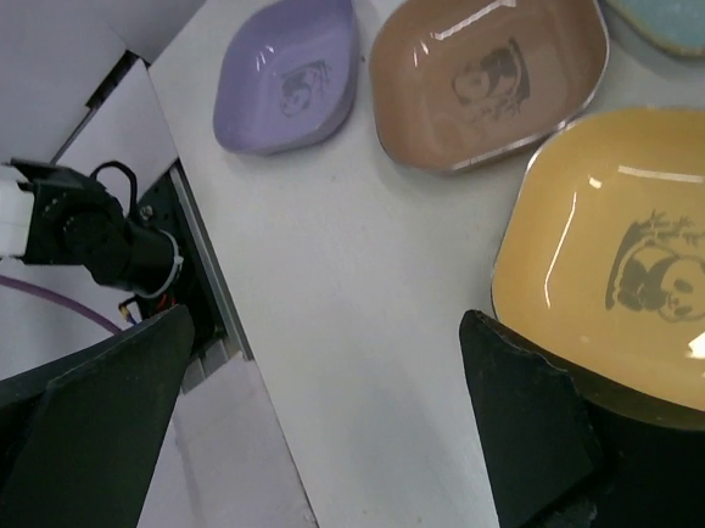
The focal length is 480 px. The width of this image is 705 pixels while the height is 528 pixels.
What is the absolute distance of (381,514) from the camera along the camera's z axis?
29.6 centimetres

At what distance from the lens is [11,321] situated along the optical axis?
61.7 cm

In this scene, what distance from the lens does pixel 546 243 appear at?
0.28 meters

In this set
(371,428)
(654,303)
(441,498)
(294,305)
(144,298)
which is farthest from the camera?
(144,298)

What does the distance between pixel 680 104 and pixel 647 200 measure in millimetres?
58

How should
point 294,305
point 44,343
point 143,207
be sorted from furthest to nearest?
point 44,343
point 143,207
point 294,305

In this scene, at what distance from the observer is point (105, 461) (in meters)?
0.10

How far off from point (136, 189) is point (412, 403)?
0.38 meters

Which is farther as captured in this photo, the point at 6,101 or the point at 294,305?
the point at 6,101

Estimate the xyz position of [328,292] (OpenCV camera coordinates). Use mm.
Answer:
(-19, 21, 359)

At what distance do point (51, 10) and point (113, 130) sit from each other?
0.14 metres

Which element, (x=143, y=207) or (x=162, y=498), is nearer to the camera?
(x=162, y=498)

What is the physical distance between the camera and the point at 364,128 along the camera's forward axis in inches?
14.89

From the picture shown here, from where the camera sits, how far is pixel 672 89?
0.27 metres

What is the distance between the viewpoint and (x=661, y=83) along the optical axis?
0.27 metres

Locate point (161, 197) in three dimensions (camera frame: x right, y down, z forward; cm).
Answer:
(-19.9, -6.9, 49.2)

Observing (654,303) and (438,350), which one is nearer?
(654,303)

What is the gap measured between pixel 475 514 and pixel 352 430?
9.2cm

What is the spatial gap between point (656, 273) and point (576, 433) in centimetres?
21.3

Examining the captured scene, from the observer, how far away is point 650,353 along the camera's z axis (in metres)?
0.24

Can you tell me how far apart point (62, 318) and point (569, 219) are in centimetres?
55.0

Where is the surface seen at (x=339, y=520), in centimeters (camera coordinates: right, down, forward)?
(-0.9, 16.9, 31.0)

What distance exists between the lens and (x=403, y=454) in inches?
11.76
